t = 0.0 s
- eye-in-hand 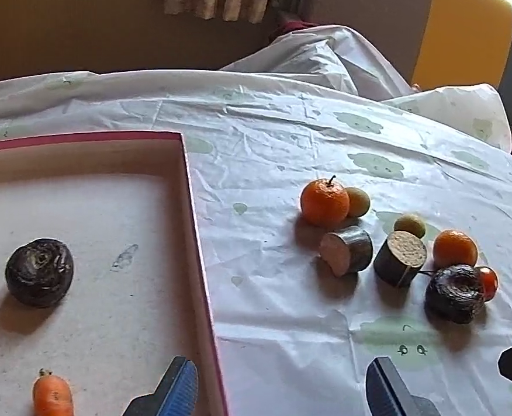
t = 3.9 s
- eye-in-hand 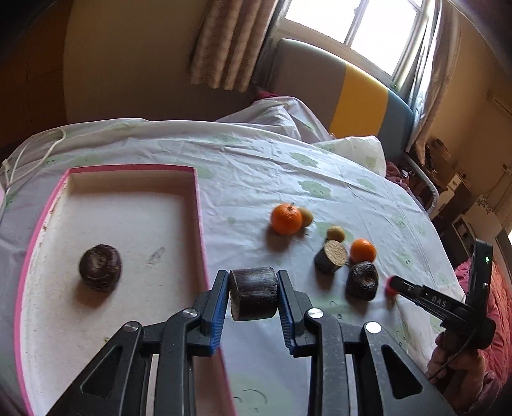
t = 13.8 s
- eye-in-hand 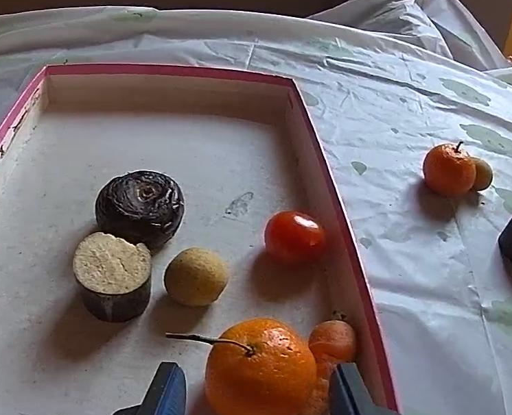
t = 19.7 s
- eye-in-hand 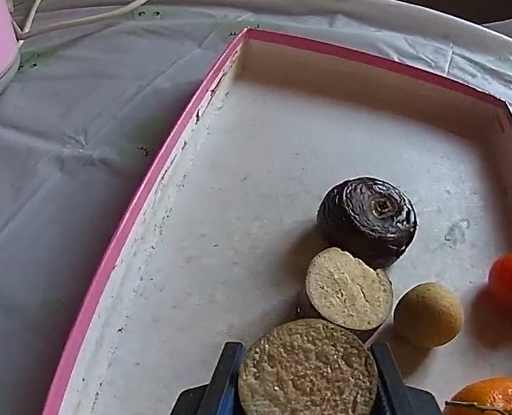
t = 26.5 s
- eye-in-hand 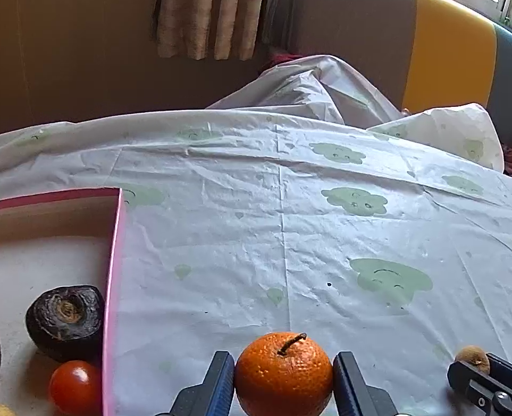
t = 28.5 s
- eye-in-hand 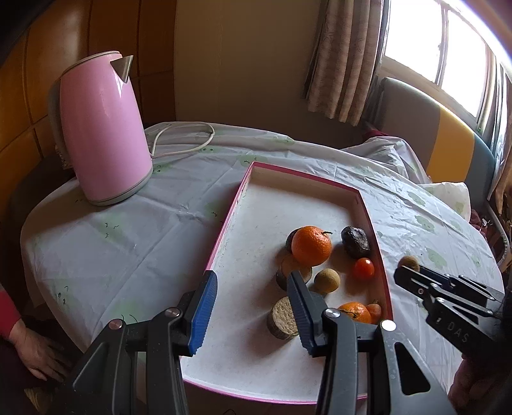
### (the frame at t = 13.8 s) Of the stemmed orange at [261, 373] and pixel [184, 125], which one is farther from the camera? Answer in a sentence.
Between pixel [184, 125] and the stemmed orange at [261, 373], the greater distance from the camera belongs to pixel [184, 125].

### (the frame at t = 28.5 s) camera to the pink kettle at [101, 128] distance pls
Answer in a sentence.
The distance from the camera to the pink kettle at [101, 128] is 18.4 centimeters.

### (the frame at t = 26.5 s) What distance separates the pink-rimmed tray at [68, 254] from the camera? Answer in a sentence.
The estimated depth of the pink-rimmed tray at [68, 254] from the camera is 20.9 centimeters.

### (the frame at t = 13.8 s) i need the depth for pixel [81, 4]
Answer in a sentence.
The photo places pixel [81, 4] at a depth of 120.2 centimeters.

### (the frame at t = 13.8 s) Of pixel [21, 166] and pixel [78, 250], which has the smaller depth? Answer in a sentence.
Looking at pixel [21, 166] and pixel [78, 250], the camera sits closer to pixel [78, 250].

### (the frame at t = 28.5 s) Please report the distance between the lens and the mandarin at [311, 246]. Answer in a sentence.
The depth of the mandarin at [311, 246] is 16.5 centimeters.

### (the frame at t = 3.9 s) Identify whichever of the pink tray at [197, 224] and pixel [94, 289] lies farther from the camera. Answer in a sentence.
Looking at the pink tray at [197, 224] and pixel [94, 289], the one further back is the pink tray at [197, 224].

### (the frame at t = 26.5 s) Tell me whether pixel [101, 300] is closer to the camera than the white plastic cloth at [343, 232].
yes

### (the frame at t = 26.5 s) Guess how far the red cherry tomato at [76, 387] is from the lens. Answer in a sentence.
The depth of the red cherry tomato at [76, 387] is 11.6 centimeters.

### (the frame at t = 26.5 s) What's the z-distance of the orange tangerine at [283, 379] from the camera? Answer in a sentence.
Looking through the camera, the orange tangerine at [283, 379] is about 9.8 centimeters away.

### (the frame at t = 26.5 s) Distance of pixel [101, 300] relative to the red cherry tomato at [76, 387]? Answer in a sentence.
Taking depth into account, the red cherry tomato at [76, 387] and pixel [101, 300] are 5.5 centimeters apart.

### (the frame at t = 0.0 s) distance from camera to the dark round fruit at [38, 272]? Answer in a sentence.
Judging by eye, the dark round fruit at [38, 272] is 17.2 centimeters from the camera.

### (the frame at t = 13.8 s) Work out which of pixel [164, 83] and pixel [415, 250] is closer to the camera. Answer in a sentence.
Comparing pixel [164, 83] with pixel [415, 250], the nearer to the camera is pixel [415, 250].

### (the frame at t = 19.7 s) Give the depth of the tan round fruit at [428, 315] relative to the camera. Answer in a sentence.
The tan round fruit at [428, 315] lies at roughly 13.8 centimeters from the camera.

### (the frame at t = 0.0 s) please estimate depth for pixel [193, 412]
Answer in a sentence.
From where the picture was taken, pixel [193, 412] is about 15.3 centimeters away.

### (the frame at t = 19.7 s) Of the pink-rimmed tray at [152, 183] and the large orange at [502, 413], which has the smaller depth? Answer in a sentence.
Measured from the camera, the closer of the pink-rimmed tray at [152, 183] and the large orange at [502, 413] is the large orange.

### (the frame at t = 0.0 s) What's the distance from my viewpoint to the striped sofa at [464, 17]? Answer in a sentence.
The striped sofa at [464, 17] lies at roughly 92.5 centimeters from the camera.

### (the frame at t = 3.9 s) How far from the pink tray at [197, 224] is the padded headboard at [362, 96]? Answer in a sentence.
A straight line from the padded headboard at [362, 96] to the pink tray at [197, 224] would be 119.5 centimeters long.

